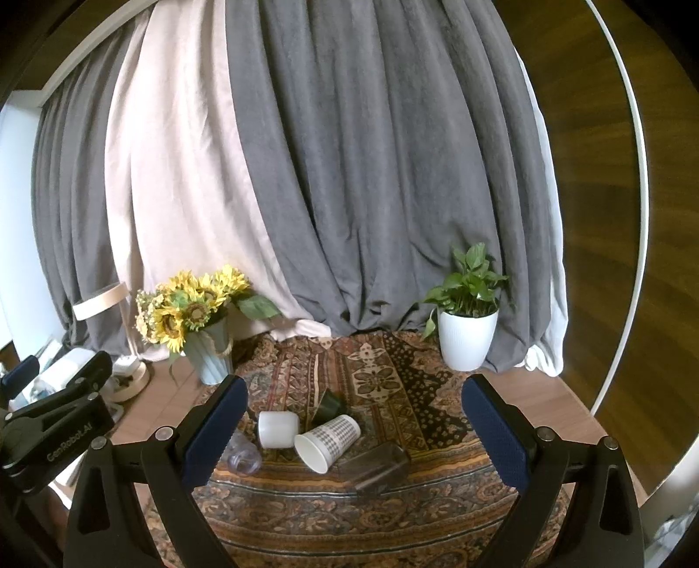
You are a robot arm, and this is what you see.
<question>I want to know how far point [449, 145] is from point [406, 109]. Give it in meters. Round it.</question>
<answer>0.15 m</answer>
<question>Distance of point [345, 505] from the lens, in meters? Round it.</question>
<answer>0.30 m</answer>
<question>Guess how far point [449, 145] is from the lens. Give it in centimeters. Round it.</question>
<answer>45 cm</answer>
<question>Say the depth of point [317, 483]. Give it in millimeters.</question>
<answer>340 mm</answer>
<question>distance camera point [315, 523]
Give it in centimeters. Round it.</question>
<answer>27 cm</answer>
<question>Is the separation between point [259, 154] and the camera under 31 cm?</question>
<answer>no</answer>
